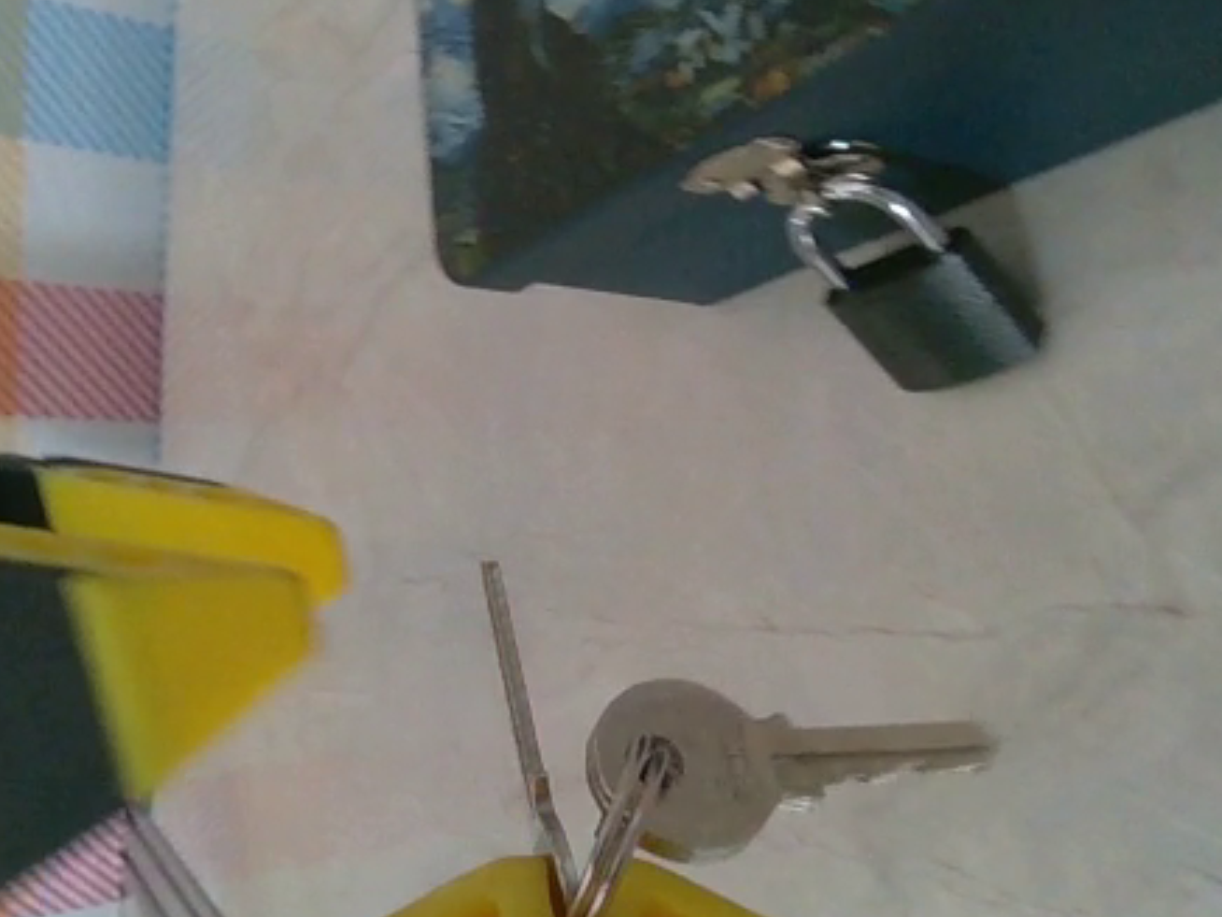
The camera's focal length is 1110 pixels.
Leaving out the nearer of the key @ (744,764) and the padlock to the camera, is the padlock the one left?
yes
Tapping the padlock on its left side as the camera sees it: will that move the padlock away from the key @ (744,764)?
yes
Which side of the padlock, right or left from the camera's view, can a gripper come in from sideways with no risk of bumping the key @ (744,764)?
right
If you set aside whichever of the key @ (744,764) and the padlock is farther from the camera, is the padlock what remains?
no
